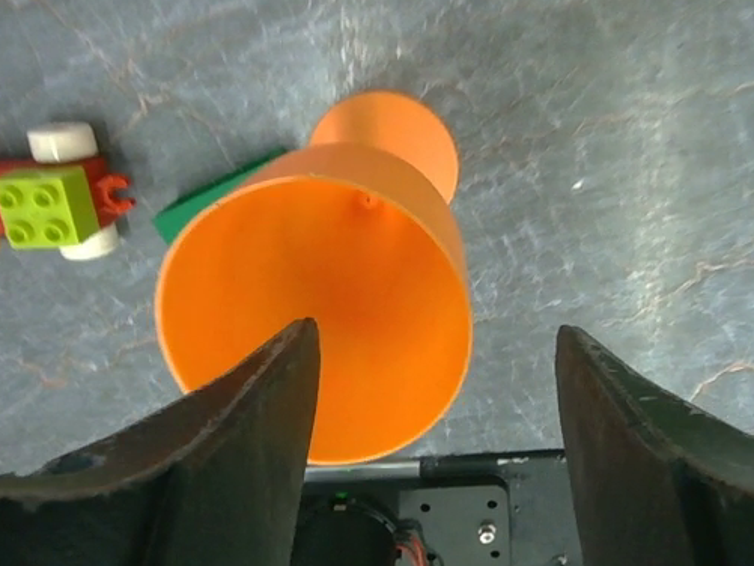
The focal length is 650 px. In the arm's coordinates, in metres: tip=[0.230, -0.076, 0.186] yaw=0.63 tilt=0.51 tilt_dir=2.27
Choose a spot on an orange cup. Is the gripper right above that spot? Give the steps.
Orange cup: at (253, 280)
Going straight down, the gripper lands at: (455, 165)
Gap right in the image: about -0.055 m
Gap up in the image: about -0.003 m
Image right, in the arm's axes = (cos(yaw), sin(yaw)) = (cos(0.63), sin(0.63)) = (0.808, 0.589)
Image up, in the arm's axes = (-sin(yaw), cos(yaw)) = (-0.589, 0.808)
Move = gap right * image right + gap up * image up = -0.055 * (0.808, 0.589) + (-0.003) * (-0.589, 0.808) = (-0.043, -0.035) m
Goal = tip + move = (0.230, -0.076) + (-0.043, -0.035) = (0.187, -0.111) m
Distance to move = sqrt((-0.043)^2 + (-0.035)^2) = 0.055 m
Lined up (within 0.02 m)? 0.055 >= 0.02, so no
